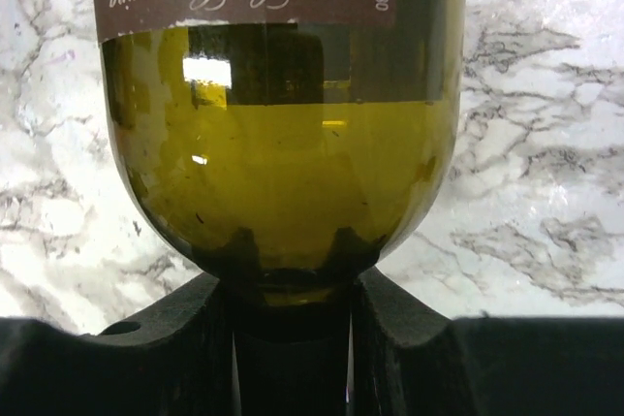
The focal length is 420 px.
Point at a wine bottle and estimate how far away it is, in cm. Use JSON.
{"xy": [282, 70], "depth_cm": 7.2}
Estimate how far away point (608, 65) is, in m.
0.172
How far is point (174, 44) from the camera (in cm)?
7.4
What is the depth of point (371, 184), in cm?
8.1
